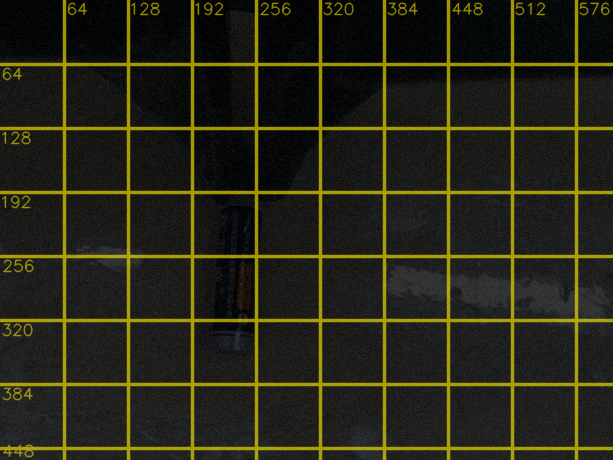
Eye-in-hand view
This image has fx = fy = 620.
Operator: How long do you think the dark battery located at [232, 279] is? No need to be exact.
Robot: 4 cm
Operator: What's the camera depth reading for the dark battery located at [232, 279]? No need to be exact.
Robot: 14 cm
